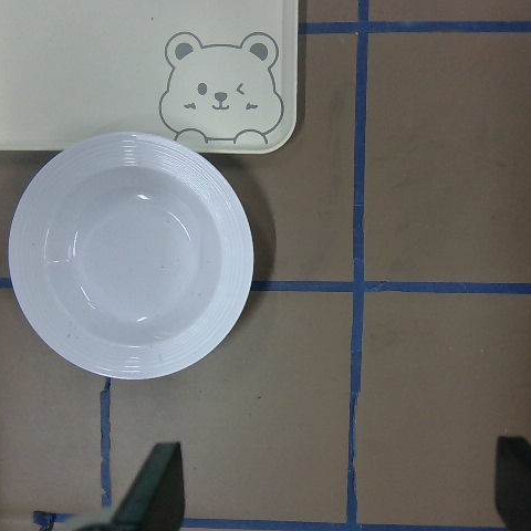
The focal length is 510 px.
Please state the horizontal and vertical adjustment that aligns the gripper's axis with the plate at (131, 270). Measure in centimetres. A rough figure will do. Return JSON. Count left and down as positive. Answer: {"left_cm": 17, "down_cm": -2}
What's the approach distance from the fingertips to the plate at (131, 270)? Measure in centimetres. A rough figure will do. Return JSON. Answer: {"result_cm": 33}
